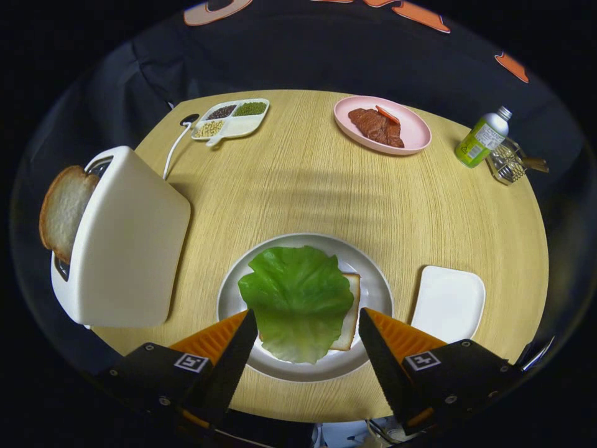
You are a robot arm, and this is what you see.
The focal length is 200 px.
<question>Find the distance between the lettuce leaf @ column 296, row 298 and the camera.
a) 20.9 centimetres
b) 42.6 centimetres</question>
<answer>a)</answer>
<question>What's the distance to the grey plate @ column 377, row 280 from the camera position?
a) 33.1 centimetres
b) 22.2 centimetres</question>
<answer>b)</answer>
<question>Give me the range from the camera to the bread @ column 352, row 313.
a) 39.7 centimetres
b) 20.6 centimetres
c) 10.7 centimetres</question>
<answer>b)</answer>
